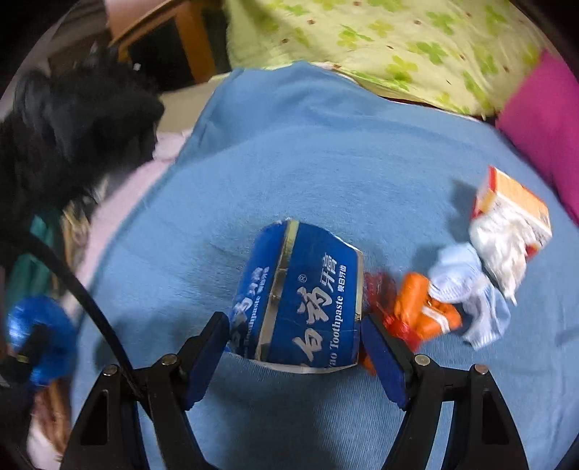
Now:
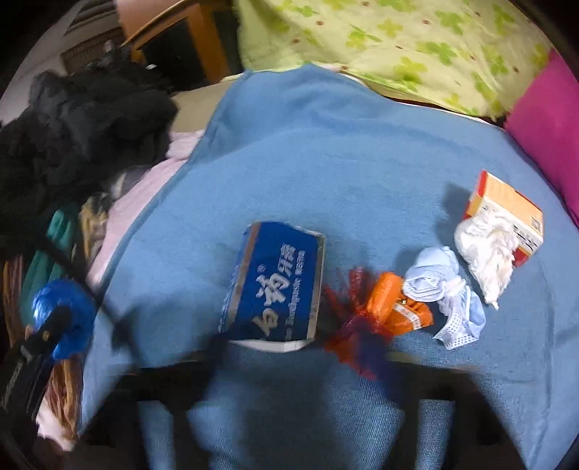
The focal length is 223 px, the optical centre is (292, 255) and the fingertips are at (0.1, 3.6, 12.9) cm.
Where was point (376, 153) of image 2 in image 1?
[377, 150]
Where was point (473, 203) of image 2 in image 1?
[484, 199]
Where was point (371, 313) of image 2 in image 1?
[400, 319]
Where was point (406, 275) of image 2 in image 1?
[430, 276]
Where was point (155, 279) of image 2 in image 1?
[144, 289]
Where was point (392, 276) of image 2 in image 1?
[418, 277]
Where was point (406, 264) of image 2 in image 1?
[425, 263]
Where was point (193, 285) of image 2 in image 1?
[188, 296]
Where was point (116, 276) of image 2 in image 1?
[100, 287]
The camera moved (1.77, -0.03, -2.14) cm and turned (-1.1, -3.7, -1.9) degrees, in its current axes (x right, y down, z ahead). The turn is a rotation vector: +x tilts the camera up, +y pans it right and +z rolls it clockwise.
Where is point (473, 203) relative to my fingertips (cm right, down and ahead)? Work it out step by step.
Same point in image 1: (484, 199)
Lens distortion: too large to triangulate
Depth: about 14.1 cm
Right of the camera: about 15.6 cm
Down from the camera: about -4.5 cm
From the fingertips = (right, down, depth) - fingertips = (15.6, -4.5, 14.1) - (0.1, 3.6, 12.9) = (15.5, -8.1, 1.2) cm
Would the fingertips close on that exact spot? no
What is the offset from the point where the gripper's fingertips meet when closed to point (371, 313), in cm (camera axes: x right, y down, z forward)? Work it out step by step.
Same point in image 1: (400, 319)
Lens distortion: too large to triangulate
Depth: about 13.4 cm
Right of the camera: about 5.1 cm
Down from the camera: about 3.7 cm
From the fingertips = (right, down, depth) - fingertips = (5.1, 3.7, 13.4) - (0.1, 3.6, 12.9) = (5.0, 0.1, 0.5) cm
Would the fingertips close on that exact spot? maybe
